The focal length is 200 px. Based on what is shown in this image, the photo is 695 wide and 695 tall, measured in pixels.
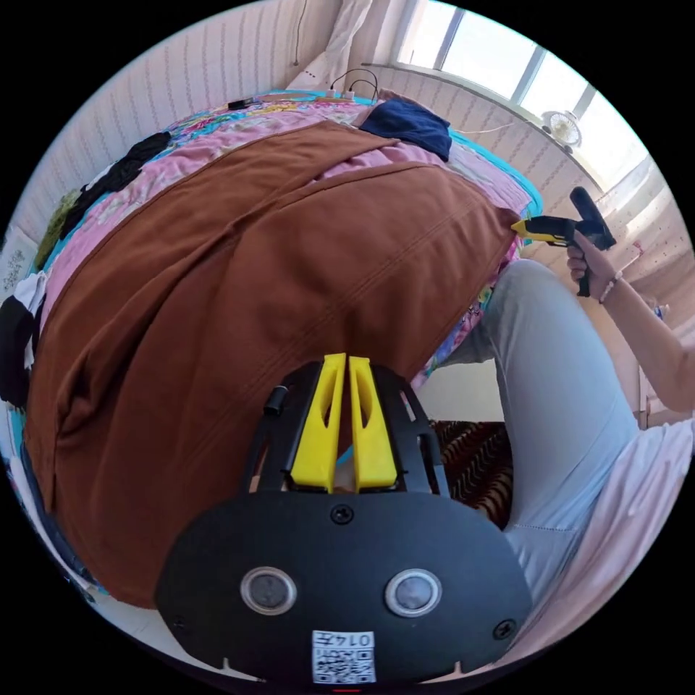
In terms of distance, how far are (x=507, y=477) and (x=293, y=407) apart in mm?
340

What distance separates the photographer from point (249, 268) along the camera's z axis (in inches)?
6.66

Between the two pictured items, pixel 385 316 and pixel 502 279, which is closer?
pixel 385 316

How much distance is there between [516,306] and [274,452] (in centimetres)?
37.3

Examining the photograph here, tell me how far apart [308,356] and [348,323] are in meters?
0.045

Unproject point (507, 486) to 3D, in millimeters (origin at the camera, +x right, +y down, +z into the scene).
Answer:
(236, 196, 208)

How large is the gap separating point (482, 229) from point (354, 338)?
0.303 metres

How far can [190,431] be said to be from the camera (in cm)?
12.9

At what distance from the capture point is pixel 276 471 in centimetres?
6.0

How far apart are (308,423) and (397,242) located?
0.669ft

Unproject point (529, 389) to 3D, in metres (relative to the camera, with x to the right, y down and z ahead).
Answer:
(0.237, 0.046, 0.202)

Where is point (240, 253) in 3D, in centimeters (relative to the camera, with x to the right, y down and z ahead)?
(-10.8, -10.0, 17.2)

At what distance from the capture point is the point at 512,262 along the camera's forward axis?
1.005 feet

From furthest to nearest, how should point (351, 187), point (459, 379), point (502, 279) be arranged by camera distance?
point (459, 379) → point (502, 279) → point (351, 187)

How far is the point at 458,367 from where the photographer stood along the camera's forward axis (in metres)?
0.870

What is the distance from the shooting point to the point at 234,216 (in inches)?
7.58

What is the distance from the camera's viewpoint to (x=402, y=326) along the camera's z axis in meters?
0.187

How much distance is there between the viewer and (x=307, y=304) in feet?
0.557

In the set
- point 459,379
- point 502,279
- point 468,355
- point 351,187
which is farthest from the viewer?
point 459,379

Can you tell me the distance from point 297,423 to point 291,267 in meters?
0.150

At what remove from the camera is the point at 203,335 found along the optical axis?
0.495 ft

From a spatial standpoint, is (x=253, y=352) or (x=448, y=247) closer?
(x=253, y=352)

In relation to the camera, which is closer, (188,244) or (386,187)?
(188,244)
